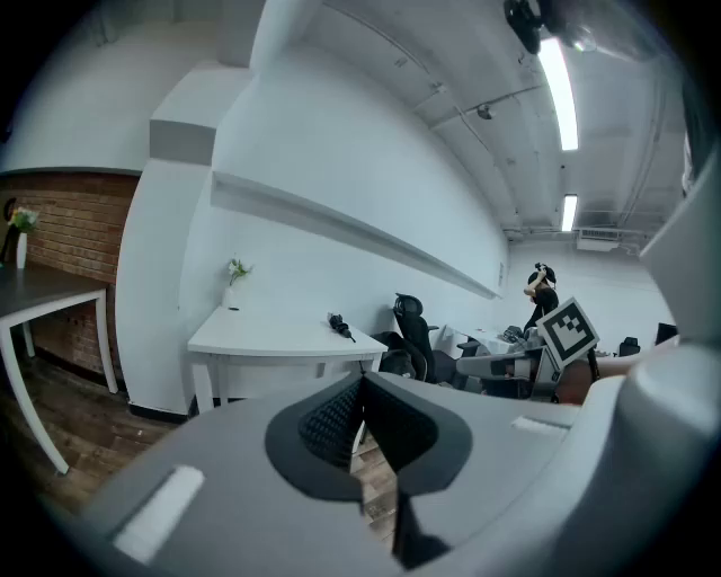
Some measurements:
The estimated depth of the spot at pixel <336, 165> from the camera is 972 millimeters.
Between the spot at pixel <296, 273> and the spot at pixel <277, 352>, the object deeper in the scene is the spot at pixel <296, 273>.
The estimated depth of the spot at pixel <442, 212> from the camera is 1637 millimeters.
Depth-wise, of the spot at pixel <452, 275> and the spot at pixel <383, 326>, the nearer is the spot at pixel <383, 326>.
